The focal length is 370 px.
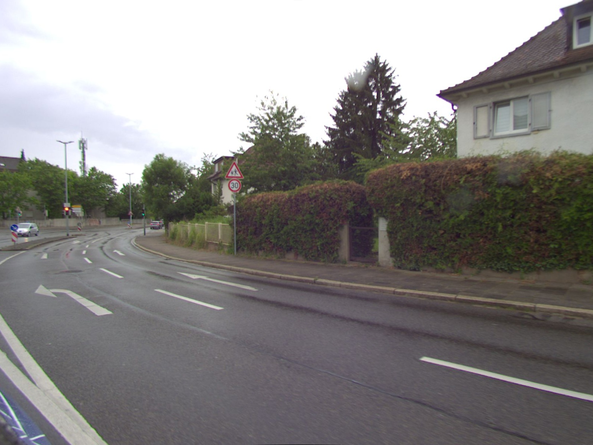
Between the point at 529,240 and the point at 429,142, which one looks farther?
the point at 429,142

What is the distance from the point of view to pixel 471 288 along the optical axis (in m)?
7.79

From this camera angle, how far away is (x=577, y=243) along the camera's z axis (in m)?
7.51

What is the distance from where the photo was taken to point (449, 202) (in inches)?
365

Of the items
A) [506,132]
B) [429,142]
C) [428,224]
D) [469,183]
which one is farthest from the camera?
[429,142]

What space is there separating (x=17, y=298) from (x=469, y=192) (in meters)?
10.4

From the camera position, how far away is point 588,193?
7.07 metres

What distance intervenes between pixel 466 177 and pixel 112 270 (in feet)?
39.4

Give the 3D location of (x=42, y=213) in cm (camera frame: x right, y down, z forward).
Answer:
(-5483, -186, 8030)

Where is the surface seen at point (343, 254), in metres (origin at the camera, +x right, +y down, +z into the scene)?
(1.55, 1.02, 12.06)

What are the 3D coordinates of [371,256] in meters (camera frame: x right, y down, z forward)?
(2.59, 1.12, 12.75)

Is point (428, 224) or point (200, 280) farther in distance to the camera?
point (200, 280)

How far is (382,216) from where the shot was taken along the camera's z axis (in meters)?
10.8

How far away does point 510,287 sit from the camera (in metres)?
7.86

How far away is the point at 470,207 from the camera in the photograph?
28.6 feet

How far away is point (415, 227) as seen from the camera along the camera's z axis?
32.5 feet

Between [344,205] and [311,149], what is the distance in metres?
7.72

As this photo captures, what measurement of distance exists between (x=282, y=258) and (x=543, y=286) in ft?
29.1

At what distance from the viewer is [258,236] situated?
51.8ft

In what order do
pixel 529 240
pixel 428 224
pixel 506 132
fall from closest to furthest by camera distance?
pixel 529 240 → pixel 428 224 → pixel 506 132

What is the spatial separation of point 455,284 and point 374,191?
3.50m

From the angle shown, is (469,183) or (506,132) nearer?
(469,183)

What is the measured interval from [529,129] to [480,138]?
1692mm
